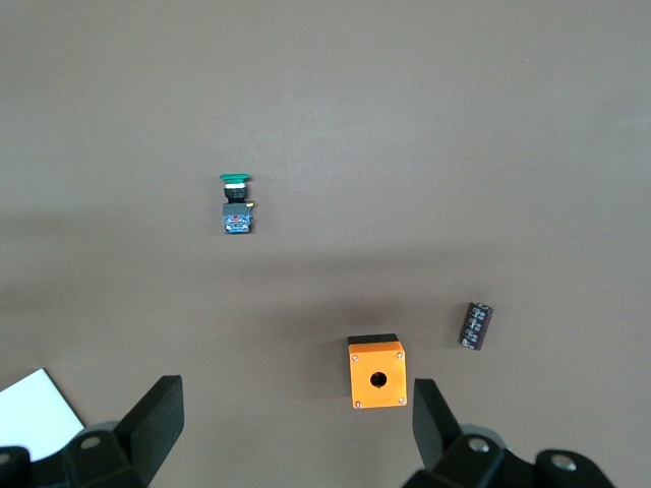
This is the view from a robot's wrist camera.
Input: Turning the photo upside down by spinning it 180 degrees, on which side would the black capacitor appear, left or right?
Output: Left.
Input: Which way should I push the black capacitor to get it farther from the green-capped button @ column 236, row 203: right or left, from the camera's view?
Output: Right.
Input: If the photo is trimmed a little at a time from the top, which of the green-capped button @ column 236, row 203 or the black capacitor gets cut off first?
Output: The green-capped button.
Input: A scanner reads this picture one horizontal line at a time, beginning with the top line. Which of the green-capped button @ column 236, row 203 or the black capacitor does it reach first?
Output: The green-capped button.
